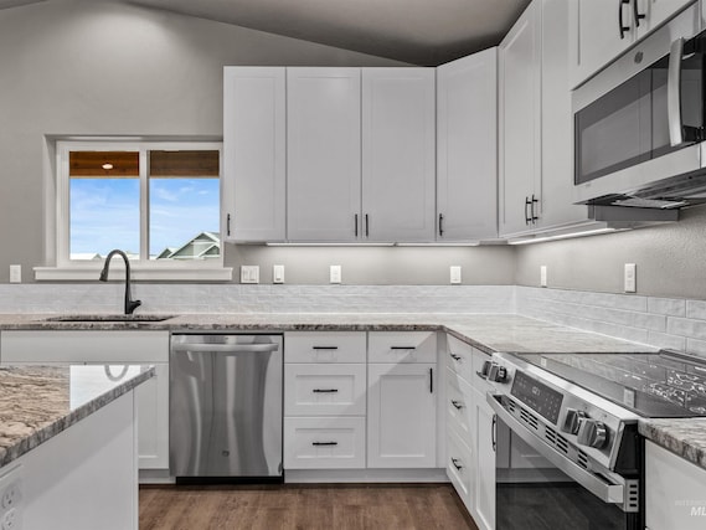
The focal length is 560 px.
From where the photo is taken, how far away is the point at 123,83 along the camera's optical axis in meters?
3.54

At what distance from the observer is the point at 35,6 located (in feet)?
11.5

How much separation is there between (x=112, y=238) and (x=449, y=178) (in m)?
2.23

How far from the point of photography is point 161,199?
3.68m

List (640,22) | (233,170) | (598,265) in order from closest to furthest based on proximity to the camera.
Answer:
(640,22) → (598,265) → (233,170)

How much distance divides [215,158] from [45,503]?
2.91 meters

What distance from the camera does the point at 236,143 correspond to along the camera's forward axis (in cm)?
325

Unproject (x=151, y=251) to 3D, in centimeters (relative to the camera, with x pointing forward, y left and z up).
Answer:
(367, 134, 9)

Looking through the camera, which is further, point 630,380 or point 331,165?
point 331,165

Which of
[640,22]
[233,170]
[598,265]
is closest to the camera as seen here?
[640,22]

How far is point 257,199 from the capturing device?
10.7ft

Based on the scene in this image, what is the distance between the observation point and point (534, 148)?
258 cm

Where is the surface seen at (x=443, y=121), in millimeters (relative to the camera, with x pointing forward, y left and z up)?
(3288, -532, 848)

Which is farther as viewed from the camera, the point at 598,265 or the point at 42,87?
the point at 42,87

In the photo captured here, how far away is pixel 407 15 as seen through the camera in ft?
10.3

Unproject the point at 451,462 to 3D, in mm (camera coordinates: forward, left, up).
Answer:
(2863, -501, -1011)

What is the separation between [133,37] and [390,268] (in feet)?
7.33

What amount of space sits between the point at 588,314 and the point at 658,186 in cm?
122

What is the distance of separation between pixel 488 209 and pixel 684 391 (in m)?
1.86

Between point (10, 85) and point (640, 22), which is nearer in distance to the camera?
point (640, 22)

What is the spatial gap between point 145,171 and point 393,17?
6.10 ft

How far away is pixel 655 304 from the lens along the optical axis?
2129 mm

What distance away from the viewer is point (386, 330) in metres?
2.98
